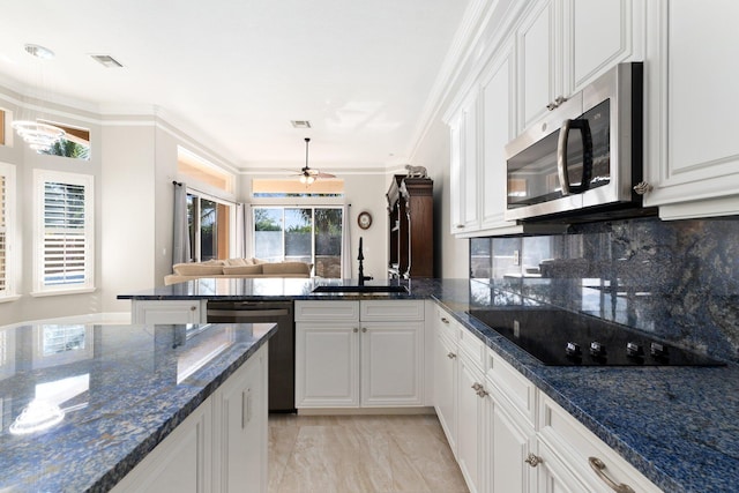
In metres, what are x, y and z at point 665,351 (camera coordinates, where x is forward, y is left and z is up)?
(1.07, -0.86, -0.31)

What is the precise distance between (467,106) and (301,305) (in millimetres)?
1759

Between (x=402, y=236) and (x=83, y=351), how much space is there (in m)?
4.00

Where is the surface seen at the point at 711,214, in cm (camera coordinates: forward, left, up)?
(80, -74, 7)

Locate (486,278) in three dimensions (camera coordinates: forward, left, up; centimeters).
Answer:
(288, -91, -25)

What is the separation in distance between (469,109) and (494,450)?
1.99 m

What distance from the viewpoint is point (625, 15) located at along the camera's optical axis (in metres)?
1.01

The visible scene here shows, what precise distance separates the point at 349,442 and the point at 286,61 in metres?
3.42

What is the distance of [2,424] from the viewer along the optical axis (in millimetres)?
622

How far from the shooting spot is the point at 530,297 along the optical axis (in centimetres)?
215

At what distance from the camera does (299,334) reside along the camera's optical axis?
8.38 feet

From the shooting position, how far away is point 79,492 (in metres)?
0.47

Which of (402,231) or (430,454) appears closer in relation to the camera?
(430,454)

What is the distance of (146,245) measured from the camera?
5.06 meters

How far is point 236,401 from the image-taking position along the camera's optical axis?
3.60 ft

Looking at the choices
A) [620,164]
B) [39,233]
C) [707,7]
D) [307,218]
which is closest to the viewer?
[707,7]

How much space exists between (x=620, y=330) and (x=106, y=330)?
5.94 feet

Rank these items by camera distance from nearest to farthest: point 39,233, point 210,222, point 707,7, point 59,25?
point 707,7 → point 59,25 → point 39,233 → point 210,222

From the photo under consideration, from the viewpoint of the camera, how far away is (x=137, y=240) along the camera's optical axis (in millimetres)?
5059

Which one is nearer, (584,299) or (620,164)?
(620,164)

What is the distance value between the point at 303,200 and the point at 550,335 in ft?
24.7

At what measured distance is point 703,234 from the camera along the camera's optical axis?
1075 mm

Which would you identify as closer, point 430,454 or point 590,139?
point 590,139
